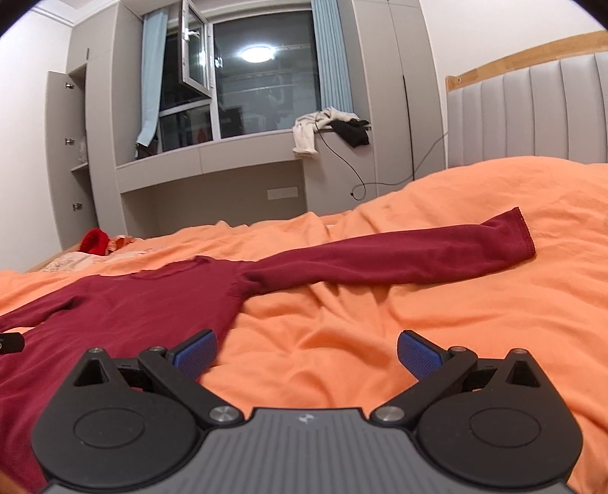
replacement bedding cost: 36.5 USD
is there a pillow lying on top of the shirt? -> no, nothing like that
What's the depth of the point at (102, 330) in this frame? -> approx. 31.1 cm
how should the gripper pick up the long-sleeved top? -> pinch a fabric edge and lift slowly
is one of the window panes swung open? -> yes, it's open
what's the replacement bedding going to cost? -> 36.5 USD
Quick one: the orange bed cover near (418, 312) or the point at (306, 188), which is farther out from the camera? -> the point at (306, 188)
